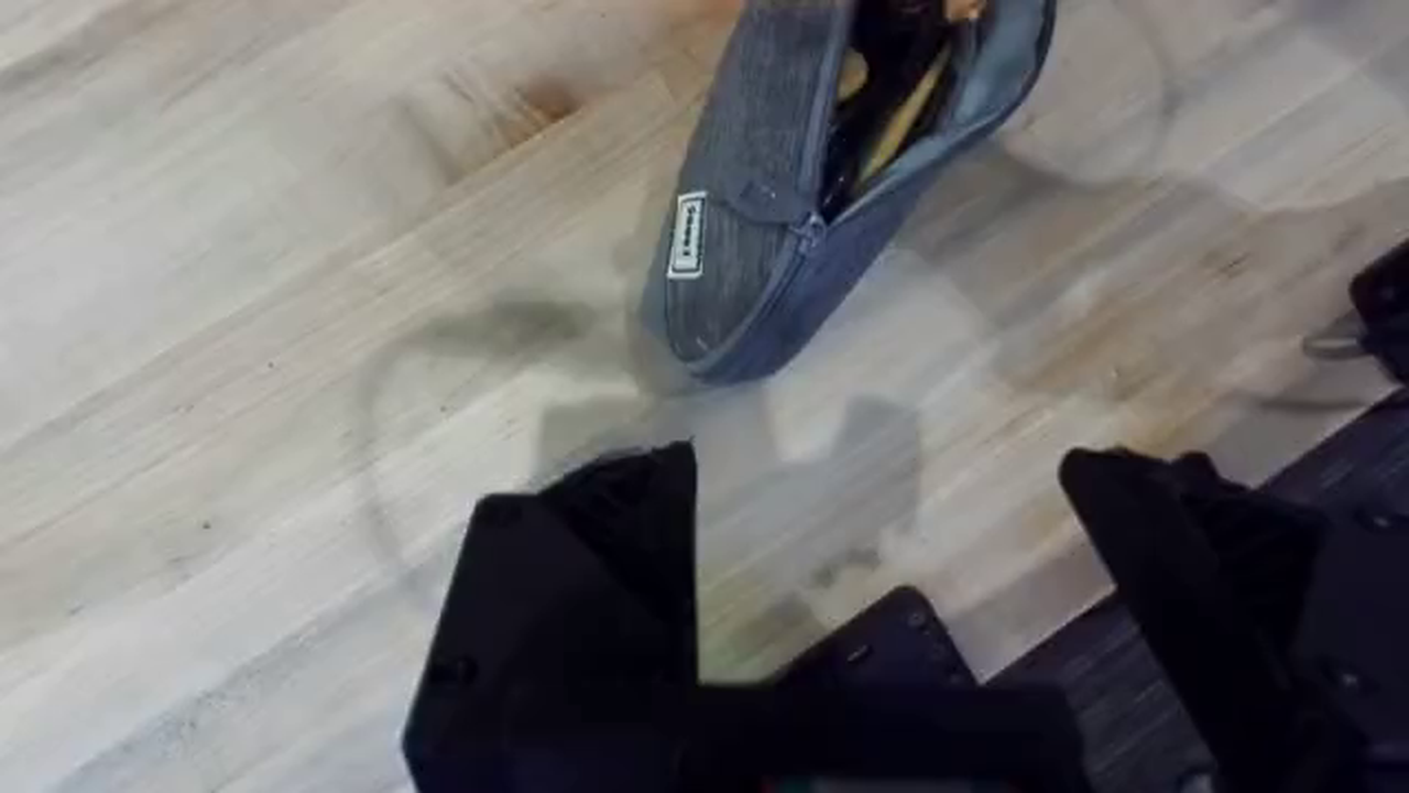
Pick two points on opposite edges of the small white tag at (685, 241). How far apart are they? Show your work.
Actual size: about 3.8 cm
Opposite edges: (683, 279), (688, 191)
Apparent size = sqrt((688 - 683)^2 + (279 - 191)^2) = 88 px
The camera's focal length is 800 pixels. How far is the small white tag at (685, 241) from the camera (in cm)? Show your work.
Distance from the camera = focal length * actual size / apparent size = 800 * 3.8 / 88 = 34.5 cm
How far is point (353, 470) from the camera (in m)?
0.375
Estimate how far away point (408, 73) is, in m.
0.370
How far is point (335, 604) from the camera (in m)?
0.377
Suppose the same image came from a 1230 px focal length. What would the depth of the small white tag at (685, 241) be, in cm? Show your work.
Distance from the camera = focal length * actual size / apparent size = 1230 * 3.8 / 88 = 53.1 cm
